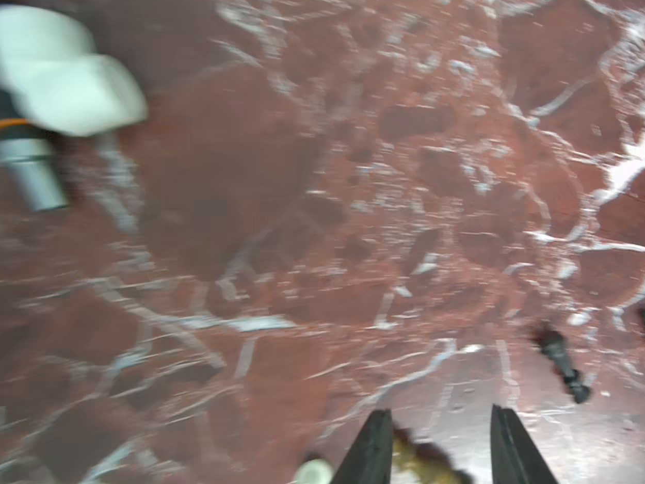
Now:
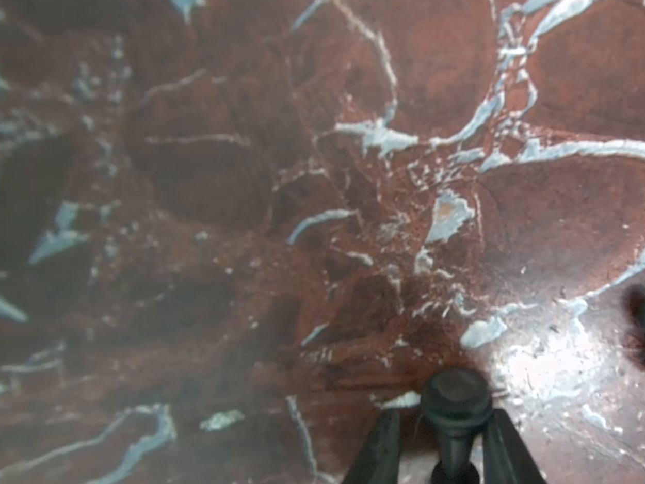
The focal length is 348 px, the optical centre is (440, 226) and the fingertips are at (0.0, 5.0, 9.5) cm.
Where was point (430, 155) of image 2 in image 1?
[559, 244]
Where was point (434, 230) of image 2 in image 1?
[561, 274]
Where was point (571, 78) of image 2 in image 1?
[610, 220]
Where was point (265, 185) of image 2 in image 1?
[499, 251]
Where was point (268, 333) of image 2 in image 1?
[494, 310]
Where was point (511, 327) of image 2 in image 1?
[590, 318]
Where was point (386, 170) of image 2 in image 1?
[542, 249]
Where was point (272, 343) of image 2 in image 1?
[496, 315]
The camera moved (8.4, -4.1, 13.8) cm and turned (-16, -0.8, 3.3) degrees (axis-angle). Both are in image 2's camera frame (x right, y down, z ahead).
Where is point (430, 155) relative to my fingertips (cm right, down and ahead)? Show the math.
Match in image 1: (559, 244)
Lens distortion: small
Corrected for the turn = (559, 244) rotated by (16, 0.8, -3.3) degrees = (566, 138)
Parallax in x = 566 - 430 = 136 px
Pixels from centre = 566 - 440 = 126 px
Depth = (focal length * move right - pixels from centre * move ahead) / parallax = (348 * 8.4 - 126 * 13.8) / 136 = (2923.2 - 1738.8) / 136 = 1184.4 / 136 = 8.7 cm
Right of the camera = (x - centre x) * depth / focal length = (430 - 440) * 8.7 / 348 = -0.2 cm
Down from the camera = (y - centre y) * depth / focal length = (155 - 226) * 8.7 / 348 = -1.8 cm
Offset = (right, down, depth) - fingertips = (-0.2, -1.8, 8.7) - (0.0, 5.0, 9.5) = (-0.2, -6.8, -0.8) cm
Between the fingers? no
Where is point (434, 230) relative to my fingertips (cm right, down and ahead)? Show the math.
Match in image 1: (561, 274)
Lens distortion: small
Corrected for the turn = (561, 274) rotated by (16, 0.8, -3.3) degrees = (567, 169)
Parallax in x = 567 - 434 = 133 px
Pixels from centre = 567 - 440 = 127 px
Depth = (focal length * move right - pixels from centre * move ahead) / parallax = (348 * 8.4 - 127 * 13.8) / 133 = (2923.2 - 1752.6) / 133 = 1170.6 / 133 = 8.8 cm
Right of the camera = (x - centre x) * depth / focal length = (434 - 440) * 8.8 / 348 = -0.2 cm
Down from the camera = (y - centre y) * depth / focal length = (230 - 226) * 8.8 / 348 = 0.1 cm
Offset = (right, down, depth) - fingertips = (-0.2, 0.1, 8.8) - (0.0, 5.0, 9.5) = (-0.2, -4.9, -0.7) cm
Between the fingers? no
